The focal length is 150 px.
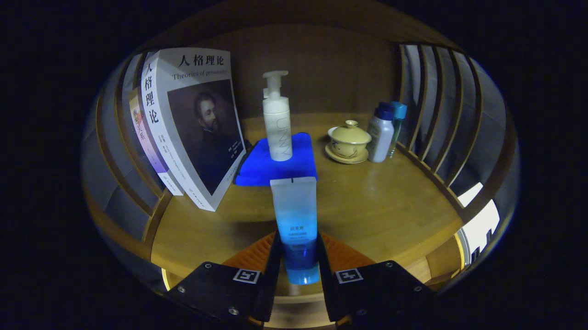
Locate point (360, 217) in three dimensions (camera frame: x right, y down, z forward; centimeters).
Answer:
(8.6, 7.4, 18.6)

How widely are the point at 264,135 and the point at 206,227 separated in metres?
0.26

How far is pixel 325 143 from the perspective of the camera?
1.157ft

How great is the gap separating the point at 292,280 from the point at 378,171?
256 mm

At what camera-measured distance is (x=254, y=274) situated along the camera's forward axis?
64 mm

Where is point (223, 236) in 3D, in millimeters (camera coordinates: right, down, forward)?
(-98, 99, 163)

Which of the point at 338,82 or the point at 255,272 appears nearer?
the point at 255,272

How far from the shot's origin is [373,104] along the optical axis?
1.049 ft

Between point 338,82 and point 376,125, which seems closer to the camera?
point 376,125

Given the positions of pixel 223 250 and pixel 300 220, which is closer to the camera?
pixel 300 220

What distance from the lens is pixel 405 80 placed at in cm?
22.4

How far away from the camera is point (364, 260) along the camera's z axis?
0.08 meters

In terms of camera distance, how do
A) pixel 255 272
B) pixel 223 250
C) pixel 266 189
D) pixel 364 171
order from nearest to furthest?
1. pixel 255 272
2. pixel 223 250
3. pixel 266 189
4. pixel 364 171

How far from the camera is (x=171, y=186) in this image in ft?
0.65

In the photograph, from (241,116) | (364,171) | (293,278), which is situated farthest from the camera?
(241,116)

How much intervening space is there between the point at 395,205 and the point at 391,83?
349mm

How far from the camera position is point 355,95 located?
0.30 metres

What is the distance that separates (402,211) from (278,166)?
0.22 metres

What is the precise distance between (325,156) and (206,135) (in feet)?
0.74

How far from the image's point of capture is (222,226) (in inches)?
6.94

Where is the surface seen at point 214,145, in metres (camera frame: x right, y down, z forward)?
(-0.122, -0.043, 0.195)

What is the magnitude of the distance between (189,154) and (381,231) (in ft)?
0.87

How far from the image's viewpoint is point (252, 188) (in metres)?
0.24
